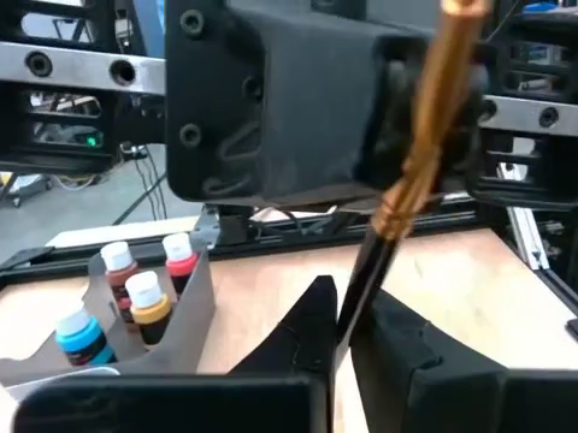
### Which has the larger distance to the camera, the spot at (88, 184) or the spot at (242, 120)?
spot at (88, 184)

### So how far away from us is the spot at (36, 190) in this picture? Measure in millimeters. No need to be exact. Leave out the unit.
4043

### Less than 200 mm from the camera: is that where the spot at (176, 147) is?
Yes

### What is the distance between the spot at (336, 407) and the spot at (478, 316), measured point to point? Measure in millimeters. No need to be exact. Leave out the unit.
176

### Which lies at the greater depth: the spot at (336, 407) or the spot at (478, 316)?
spot at (478, 316)

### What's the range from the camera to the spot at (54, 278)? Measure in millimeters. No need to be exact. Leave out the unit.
598

